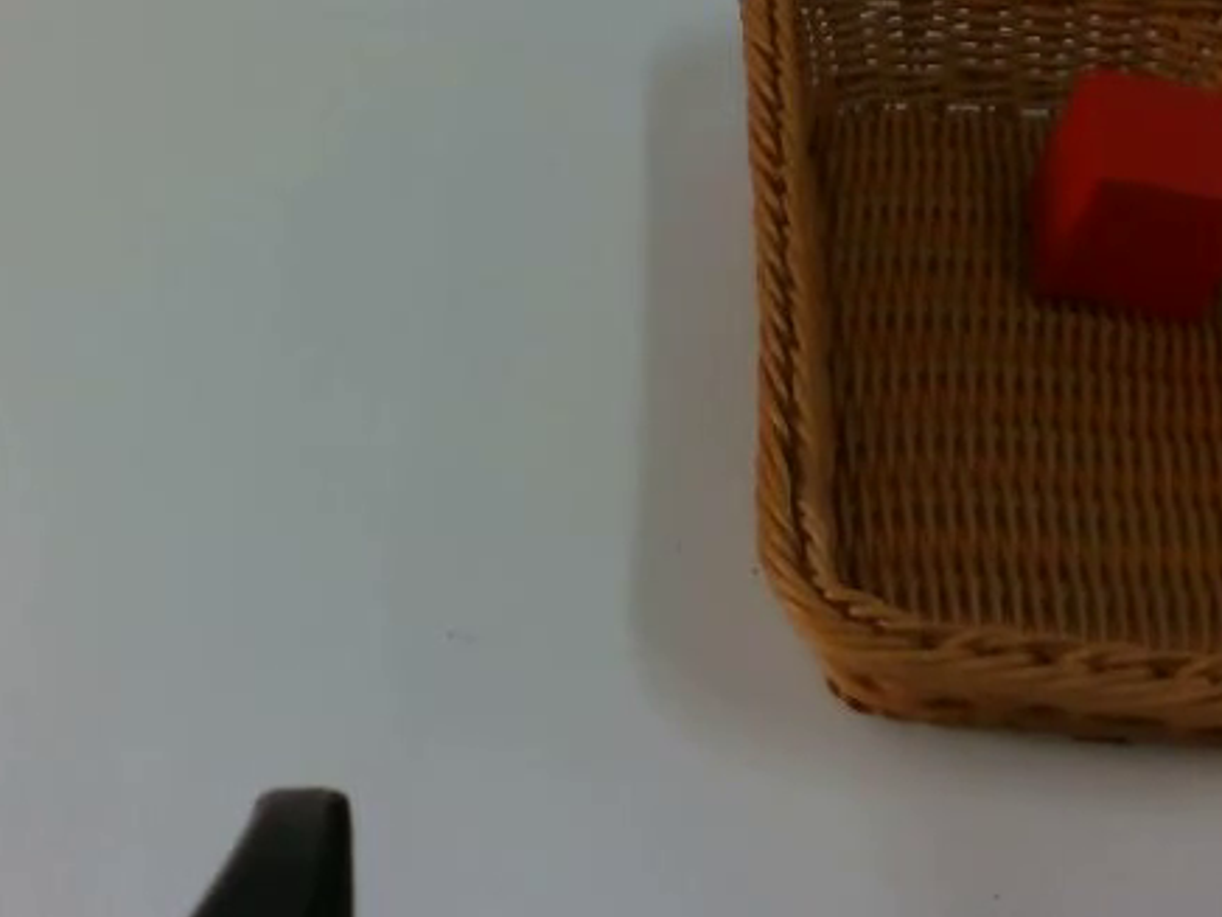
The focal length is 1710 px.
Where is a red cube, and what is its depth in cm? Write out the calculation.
Pixel: (1153, 183)
Edges: (1132, 309), (1173, 83)
Span in pixels = sqrt((1173 - 1132)^2 + (309 - 83)^2) = 230 px
Actual span ≈ 6.8 cm
Depth = focal length * actual span / span in pixels = 1710 * 6.8 / 230 = 50.6 cm
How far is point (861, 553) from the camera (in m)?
0.474
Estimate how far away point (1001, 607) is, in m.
0.462
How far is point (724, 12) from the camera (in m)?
0.656
